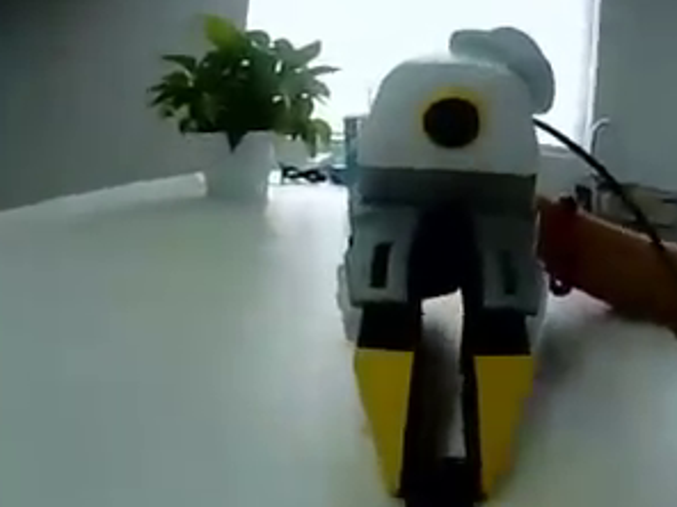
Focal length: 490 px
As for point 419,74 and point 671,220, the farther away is point 671,220.
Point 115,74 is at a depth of 96 in.
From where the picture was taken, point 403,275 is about 7 in away.
